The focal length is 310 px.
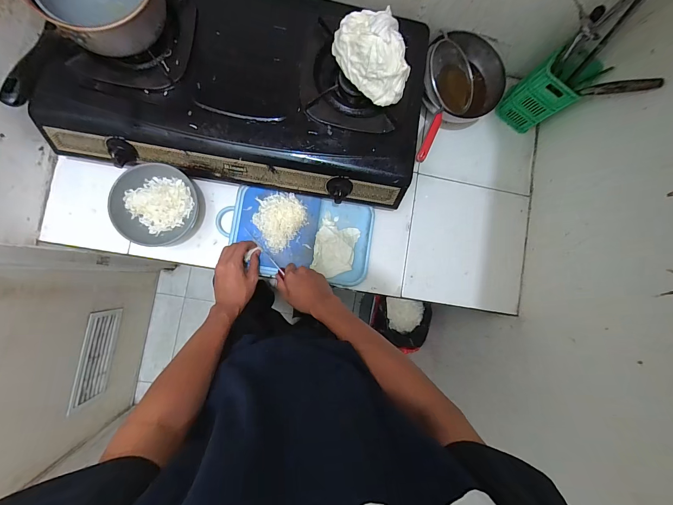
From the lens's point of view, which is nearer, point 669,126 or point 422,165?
point 669,126

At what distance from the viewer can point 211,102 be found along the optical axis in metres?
0.576

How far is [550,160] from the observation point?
725mm

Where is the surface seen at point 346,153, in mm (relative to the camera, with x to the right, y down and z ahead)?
(20, -192, 603)

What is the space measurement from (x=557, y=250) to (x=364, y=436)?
610 mm

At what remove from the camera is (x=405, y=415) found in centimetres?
36.5

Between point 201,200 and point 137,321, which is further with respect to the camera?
point 137,321

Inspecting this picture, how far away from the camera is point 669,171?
455 millimetres

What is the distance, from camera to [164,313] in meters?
1.393

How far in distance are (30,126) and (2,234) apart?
205 mm

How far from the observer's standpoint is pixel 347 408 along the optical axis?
33.3 centimetres

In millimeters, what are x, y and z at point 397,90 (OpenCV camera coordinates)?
(111, -292, 562)

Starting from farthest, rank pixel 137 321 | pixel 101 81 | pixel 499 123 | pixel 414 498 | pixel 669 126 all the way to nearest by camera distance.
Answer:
pixel 137 321, pixel 499 123, pixel 101 81, pixel 669 126, pixel 414 498

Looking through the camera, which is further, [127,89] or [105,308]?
[105,308]

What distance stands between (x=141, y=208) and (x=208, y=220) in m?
0.126

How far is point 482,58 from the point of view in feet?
2.279

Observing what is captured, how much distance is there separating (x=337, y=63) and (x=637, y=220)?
22.85 inches

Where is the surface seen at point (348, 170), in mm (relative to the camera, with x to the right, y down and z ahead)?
(23, -160, 608)

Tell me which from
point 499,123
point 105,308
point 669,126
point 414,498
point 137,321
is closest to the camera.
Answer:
point 414,498

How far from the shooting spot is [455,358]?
99.7 centimetres

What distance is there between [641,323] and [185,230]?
87.8 cm

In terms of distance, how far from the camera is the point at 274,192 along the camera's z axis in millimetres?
672

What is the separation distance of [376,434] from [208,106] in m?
0.589
